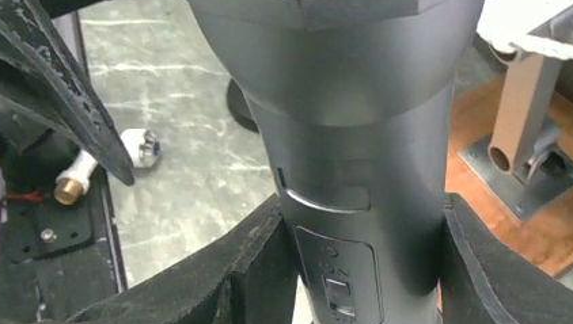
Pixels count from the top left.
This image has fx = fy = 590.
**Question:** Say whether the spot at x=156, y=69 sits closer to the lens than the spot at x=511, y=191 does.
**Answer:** No

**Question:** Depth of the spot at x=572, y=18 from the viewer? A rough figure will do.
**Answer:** ~37 centimeters

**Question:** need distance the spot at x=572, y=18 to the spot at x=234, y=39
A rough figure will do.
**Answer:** ~36 centimeters

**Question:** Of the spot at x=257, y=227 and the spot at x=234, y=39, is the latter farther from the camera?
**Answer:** No

